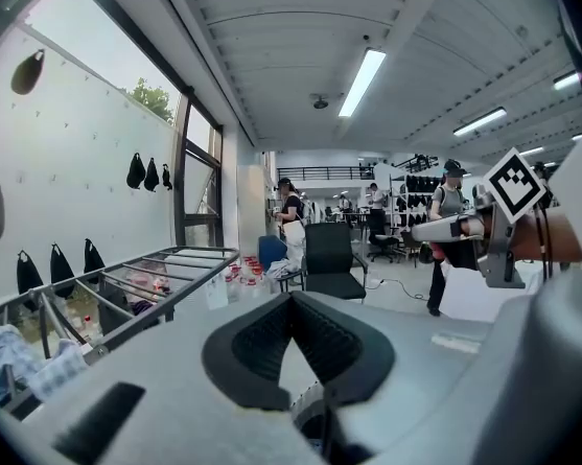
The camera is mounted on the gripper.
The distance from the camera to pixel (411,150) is 3.09 m.
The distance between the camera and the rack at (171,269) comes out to 0.82 m.
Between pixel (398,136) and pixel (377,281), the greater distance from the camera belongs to pixel (398,136).
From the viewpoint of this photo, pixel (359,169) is 3.87 m away.
